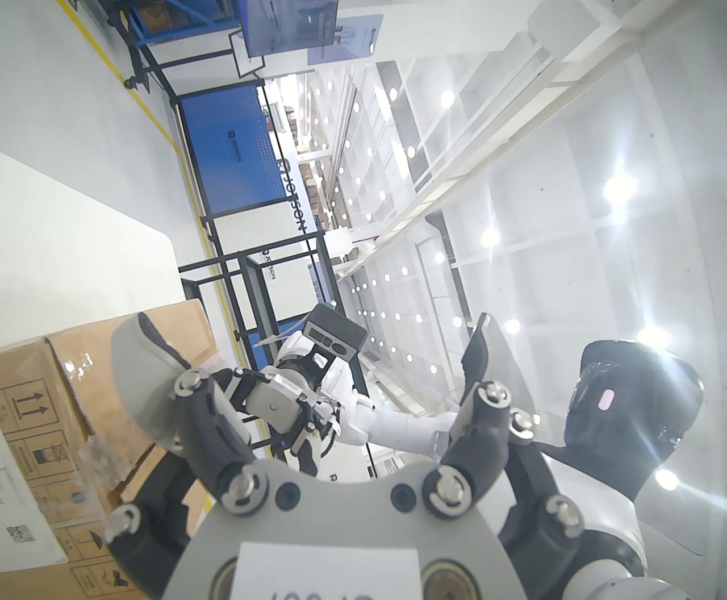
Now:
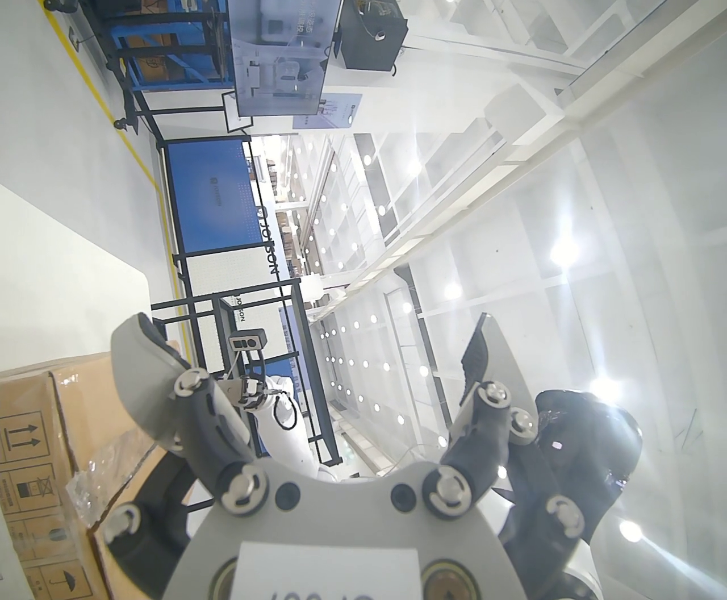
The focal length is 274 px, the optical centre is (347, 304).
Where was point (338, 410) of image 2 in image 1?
[371, 360]
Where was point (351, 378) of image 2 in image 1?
[384, 331]
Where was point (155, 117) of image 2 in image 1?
[165, 71]
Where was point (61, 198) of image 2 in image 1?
[83, 167]
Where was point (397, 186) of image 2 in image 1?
[427, 121]
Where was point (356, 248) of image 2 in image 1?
[384, 196]
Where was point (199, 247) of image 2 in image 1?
[224, 207]
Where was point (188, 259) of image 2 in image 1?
[216, 220]
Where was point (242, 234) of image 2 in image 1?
[265, 190]
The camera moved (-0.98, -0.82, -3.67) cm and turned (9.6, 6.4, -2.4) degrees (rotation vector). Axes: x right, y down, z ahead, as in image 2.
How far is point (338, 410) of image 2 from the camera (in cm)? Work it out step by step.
In image 1: (371, 360)
Lens distortion: small
With the camera's turn undone = (371, 360) rotated by (-9.6, -6.4, 2.4) degrees = (337, 410)
Shift in x = 337 - 338 = -1 px, too small to triangulate
Depth ≈ 681.9 cm
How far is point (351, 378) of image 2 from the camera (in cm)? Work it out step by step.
In image 1: (384, 331)
Lens distortion: small
With the camera's turn undone = (384, 331) rotated by (-9.6, -6.4, 2.4) degrees = (352, 379)
Shift in x = 352 - 351 = 1 px, too small to triangulate
Depth ≈ 701.9 cm
